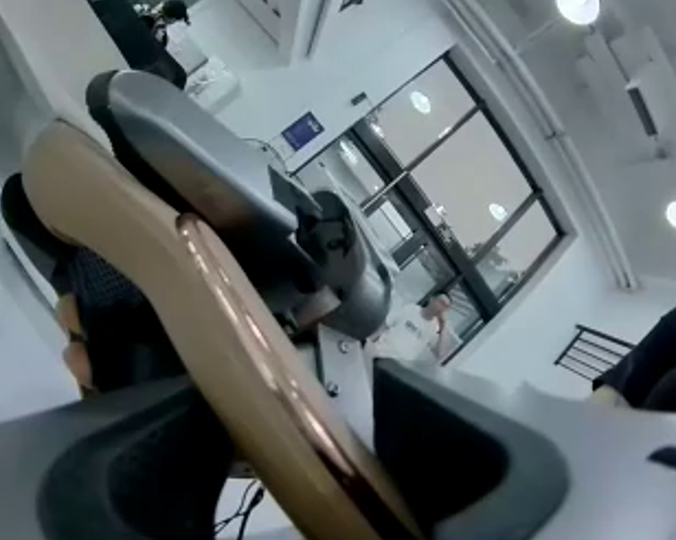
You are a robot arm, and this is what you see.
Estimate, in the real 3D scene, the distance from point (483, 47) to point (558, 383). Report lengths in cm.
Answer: Just about 508.7 centimetres.
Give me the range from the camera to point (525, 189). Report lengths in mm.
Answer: Roughly 4932 millimetres from the viewpoint.
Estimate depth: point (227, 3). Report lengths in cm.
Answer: That's 312.4 centimetres.
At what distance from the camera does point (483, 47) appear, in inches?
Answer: That's 146.9 inches.
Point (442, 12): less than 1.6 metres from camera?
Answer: Nope.
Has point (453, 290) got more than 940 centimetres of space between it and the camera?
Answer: Nope.
